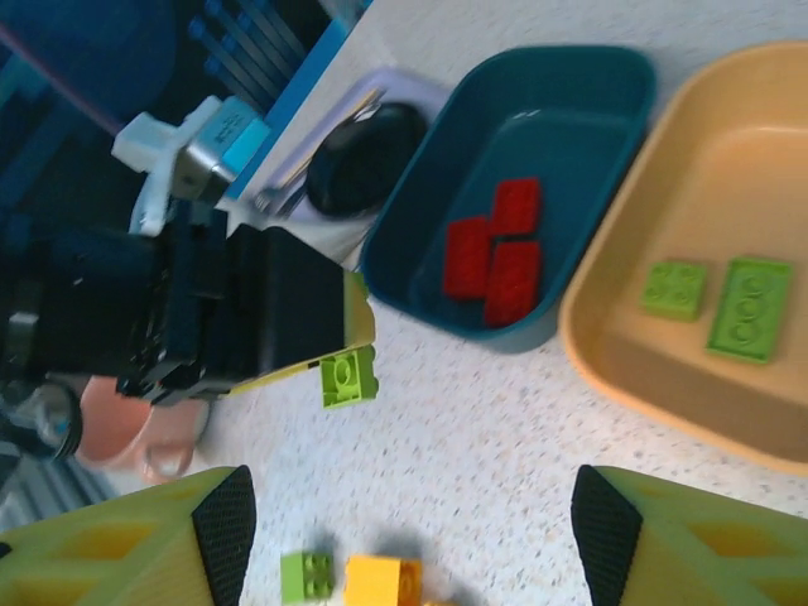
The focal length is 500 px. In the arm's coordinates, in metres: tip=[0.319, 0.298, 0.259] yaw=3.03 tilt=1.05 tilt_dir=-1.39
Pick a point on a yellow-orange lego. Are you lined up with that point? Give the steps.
Yellow-orange lego: at (376, 581)
Where the gripper would land if lowered straight down: (607, 557)
Gap right in the picture ≈ -0.137 m
Gap up in the picture ≈ -0.011 m
Picture right, in the arm's axes = (cos(yaw), sin(yaw)) = (cos(3.03), sin(3.03)) = (-0.994, 0.111)
Picture up, in the arm's axes = (-sin(yaw), cos(yaw)) = (-0.111, -0.994)
Move = gap right * picture right + gap up * picture up = -0.137 * (-0.994, 0.111) + (-0.011) * (-0.111, -0.994) = (0.137, -0.004) m
New position = tip + move = (0.319, 0.298) + (0.137, -0.004) = (0.456, 0.294) m
Distance to move = sqrt(0.137^2 + (-0.004)^2) = 0.137 m
Lined up (within 0.02 m)? 0.137 >= 0.02, so no
